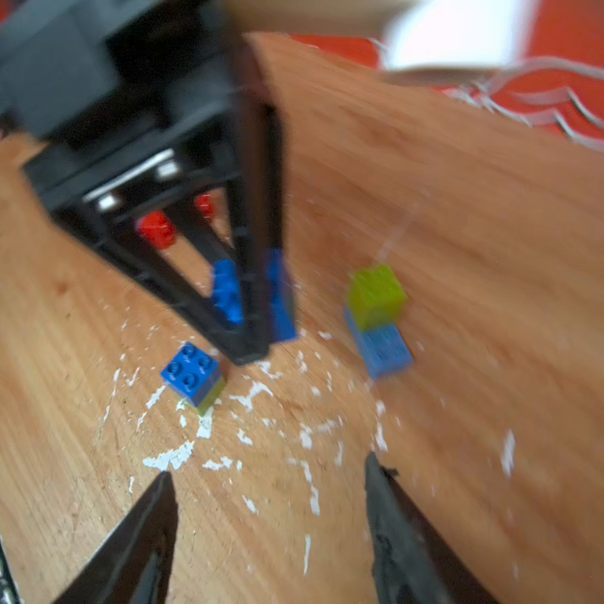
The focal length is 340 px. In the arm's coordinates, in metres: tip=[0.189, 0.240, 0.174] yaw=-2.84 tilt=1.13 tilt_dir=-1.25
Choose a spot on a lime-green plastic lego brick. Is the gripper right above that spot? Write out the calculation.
Lime-green plastic lego brick: at (220, 384)
Where the gripper would land: (282, 541)
Offset right in the picture ~ -0.050 m
Offset up in the picture ~ 0.096 m
Picture right, in the arm's axes = (cos(yaw), sin(yaw)) = (cos(-2.84), sin(-2.84)) = (-0.955, -0.297)
Picture up, in the arm's axes = (-sin(yaw), cos(yaw)) = (0.297, -0.955)
Move = offset right * picture right + offset up * picture up = -0.050 * (-0.955, -0.297) + 0.096 * (0.297, -0.955) = (0.076, -0.077) m
New position = tip + move = (0.189, 0.240) + (0.076, -0.077) = (0.265, 0.163) m
Length of the move = sqrt(0.076**2 + (-0.077)**2) = 0.108 m
Lined up (within 0.02 m)? 0.108 >= 0.02, so no
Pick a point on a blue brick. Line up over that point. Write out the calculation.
Blue brick: at (384, 353)
Where the gripper would land: (282, 541)
Offset right in the picture ~ 0.084 m
Offset up in the picture ~ 0.116 m
Picture right, in the arm's axes = (cos(yaw), sin(yaw)) = (cos(-2.84), sin(-2.84)) = (-0.955, -0.297)
Picture up, in the arm's axes = (-sin(yaw), cos(yaw)) = (0.297, -0.955)
Move = offset right * picture right + offset up * picture up = 0.084 * (-0.955, -0.297) + 0.116 * (0.297, -0.955) = (-0.046, -0.136) m
New position = tip + move = (0.189, 0.240) + (-0.046, -0.136) = (0.143, 0.104) m
Length of the move = sqrt((-0.046)**2 + (-0.136)**2) = 0.144 m
Lined up before moving (within 0.02 m)? 0.144 >= 0.02, so no
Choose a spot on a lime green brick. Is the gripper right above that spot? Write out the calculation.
Lime green brick: at (378, 296)
Where the gripper would land: (282, 541)
Offset right in the picture ~ 0.079 m
Offset up in the picture ~ 0.148 m
Picture right, in the arm's axes = (cos(yaw), sin(yaw)) = (cos(-2.84), sin(-2.84)) = (-0.955, -0.297)
Picture up, in the arm's axes = (-sin(yaw), cos(yaw)) = (0.297, -0.955)
Move = offset right * picture right + offset up * picture up = 0.079 * (-0.955, -0.297) + 0.148 * (0.297, -0.955) = (-0.031, -0.165) m
New position = tip + move = (0.189, 0.240) + (-0.031, -0.165) = (0.158, 0.075) m
Length of the move = sqrt((-0.031)**2 + (-0.165)**2) = 0.168 m
Lined up (within 0.02 m)? 0.168 >= 0.02, so no
